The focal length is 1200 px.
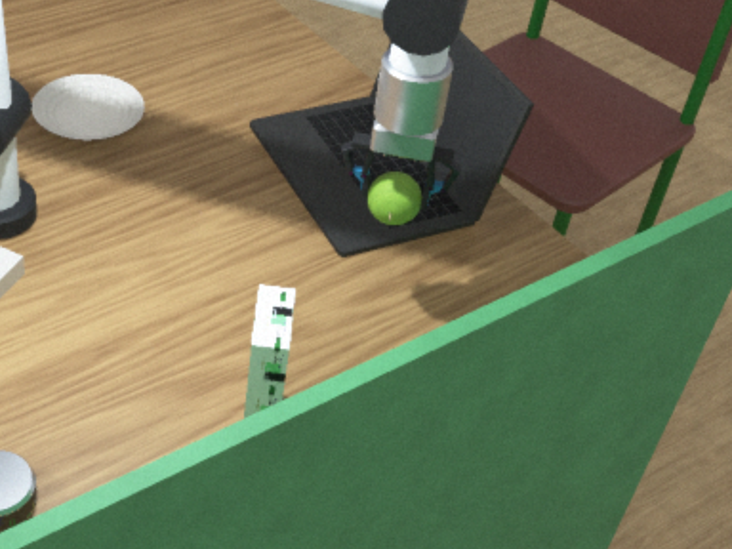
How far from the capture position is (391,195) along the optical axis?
1372 millimetres

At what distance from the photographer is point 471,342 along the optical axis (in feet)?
3.795

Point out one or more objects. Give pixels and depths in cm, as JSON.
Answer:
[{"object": "box", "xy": [269, 347], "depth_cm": 121.2}]

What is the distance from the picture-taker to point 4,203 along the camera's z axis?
4.922ft

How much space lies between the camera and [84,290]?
1470 mm

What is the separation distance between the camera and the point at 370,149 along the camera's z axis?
4.404 ft

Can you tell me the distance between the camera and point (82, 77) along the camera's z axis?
5.806ft

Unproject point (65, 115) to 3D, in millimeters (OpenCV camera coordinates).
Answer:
(-438, -233, 1719)

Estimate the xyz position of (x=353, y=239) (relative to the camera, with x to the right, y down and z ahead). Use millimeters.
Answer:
(-17, -47, 1591)

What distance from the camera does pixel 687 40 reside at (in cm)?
235.4

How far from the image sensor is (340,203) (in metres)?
1.642
